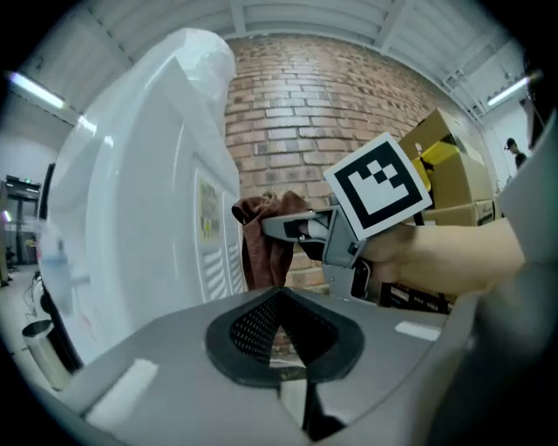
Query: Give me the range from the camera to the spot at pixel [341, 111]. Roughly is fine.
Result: 47 cm.
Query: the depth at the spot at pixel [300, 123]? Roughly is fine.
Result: 47 cm.
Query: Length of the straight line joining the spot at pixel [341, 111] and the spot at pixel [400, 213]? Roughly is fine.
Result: 68 cm.
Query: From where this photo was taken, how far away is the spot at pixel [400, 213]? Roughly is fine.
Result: 8 cm.
